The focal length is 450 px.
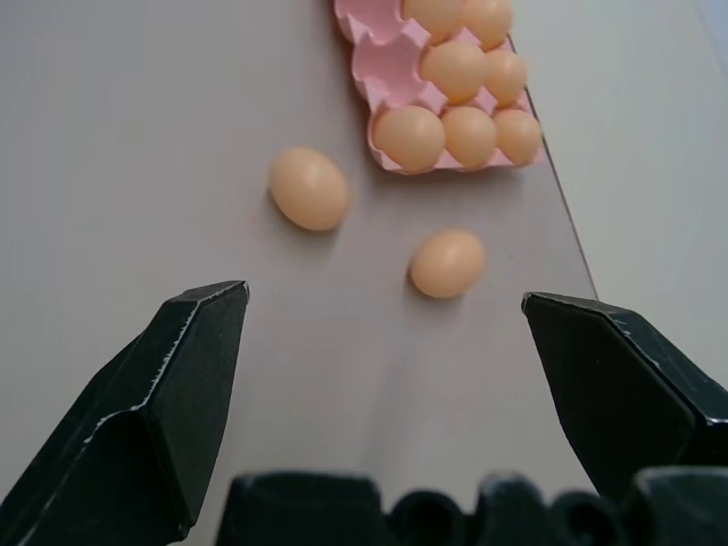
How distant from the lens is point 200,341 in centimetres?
7.2

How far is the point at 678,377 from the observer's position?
0.202 feet

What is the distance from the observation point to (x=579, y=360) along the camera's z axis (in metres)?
0.080

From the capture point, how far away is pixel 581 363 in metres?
0.079

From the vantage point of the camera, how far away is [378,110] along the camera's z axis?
0.892 feet

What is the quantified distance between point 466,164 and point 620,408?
23.6 centimetres

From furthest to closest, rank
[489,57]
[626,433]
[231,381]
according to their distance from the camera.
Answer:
1. [489,57]
2. [231,381]
3. [626,433]

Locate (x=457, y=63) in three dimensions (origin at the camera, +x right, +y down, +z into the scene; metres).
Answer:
(0.064, -0.136, 0.290)

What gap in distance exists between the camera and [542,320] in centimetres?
9.5

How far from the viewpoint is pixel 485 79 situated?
300 millimetres

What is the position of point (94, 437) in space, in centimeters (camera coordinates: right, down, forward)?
(-3.2, 2.0, 5.4)

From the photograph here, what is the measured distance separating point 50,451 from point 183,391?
0.017 metres

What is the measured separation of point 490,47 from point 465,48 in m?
0.053

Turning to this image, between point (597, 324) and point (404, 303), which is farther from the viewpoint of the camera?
point (404, 303)

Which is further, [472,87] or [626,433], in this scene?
[472,87]

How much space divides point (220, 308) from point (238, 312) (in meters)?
0.015

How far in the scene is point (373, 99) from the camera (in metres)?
0.271

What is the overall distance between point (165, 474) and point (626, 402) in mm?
69

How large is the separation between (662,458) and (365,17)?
0.317m

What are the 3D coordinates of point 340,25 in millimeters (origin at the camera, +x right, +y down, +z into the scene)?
(-12, -160, 288)

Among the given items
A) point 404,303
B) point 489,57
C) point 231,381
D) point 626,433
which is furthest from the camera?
point 489,57

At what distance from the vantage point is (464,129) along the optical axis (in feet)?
0.922

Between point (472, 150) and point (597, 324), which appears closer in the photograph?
point (597, 324)
